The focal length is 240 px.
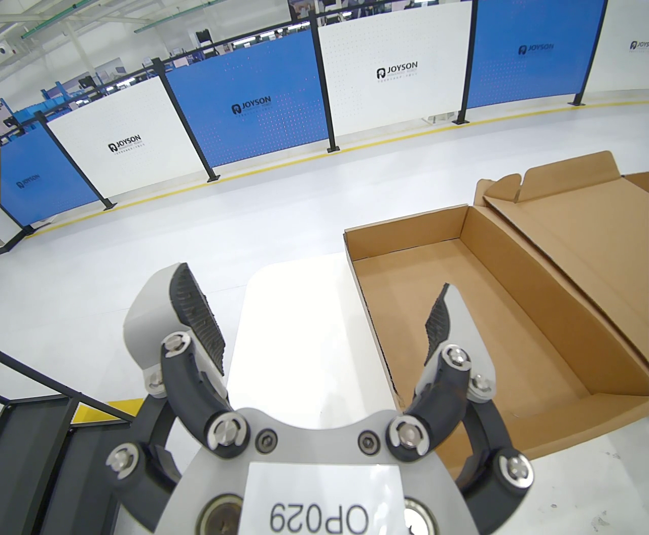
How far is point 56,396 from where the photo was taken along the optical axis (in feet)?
2.652

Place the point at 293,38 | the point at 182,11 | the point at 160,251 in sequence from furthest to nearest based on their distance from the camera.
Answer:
the point at 182,11, the point at 293,38, the point at 160,251

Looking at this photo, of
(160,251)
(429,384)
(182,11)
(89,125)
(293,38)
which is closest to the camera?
(429,384)

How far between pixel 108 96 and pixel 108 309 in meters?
2.208

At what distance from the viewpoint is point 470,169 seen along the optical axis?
1.969 metres

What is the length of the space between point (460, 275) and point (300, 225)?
1547mm

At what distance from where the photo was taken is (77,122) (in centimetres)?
233.5

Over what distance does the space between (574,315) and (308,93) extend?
9.714ft

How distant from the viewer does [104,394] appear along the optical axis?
3.789 ft

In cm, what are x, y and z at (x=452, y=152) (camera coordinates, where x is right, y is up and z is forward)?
(130.0, 113.2, 224.1)

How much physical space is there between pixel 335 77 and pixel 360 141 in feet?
2.291

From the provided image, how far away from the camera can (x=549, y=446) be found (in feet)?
0.577

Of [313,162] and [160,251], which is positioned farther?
[313,162]

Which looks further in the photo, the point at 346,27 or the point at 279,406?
the point at 346,27

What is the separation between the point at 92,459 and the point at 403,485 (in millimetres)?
1116

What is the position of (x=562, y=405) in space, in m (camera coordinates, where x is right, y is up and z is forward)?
(0.257, -0.138, 0.229)

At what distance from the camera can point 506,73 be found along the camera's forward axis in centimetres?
242.0

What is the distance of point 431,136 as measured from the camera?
2592mm

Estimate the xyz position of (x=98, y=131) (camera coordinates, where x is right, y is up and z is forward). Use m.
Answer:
(-2.309, 1.495, 2.422)

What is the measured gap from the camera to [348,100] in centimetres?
254.4

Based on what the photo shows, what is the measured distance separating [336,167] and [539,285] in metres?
2.382

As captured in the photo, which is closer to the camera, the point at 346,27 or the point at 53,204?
the point at 346,27

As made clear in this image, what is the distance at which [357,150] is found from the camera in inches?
104.75
